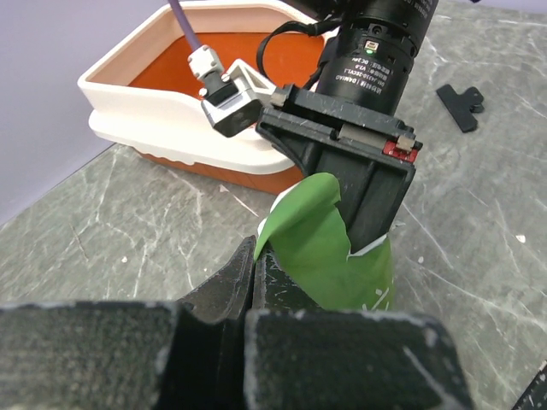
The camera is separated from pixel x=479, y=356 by 30.7 cm.
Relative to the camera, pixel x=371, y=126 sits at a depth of 19.4 cm.
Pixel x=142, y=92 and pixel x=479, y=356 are 46.5 cm apart.
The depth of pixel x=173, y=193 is 54.2 cm.
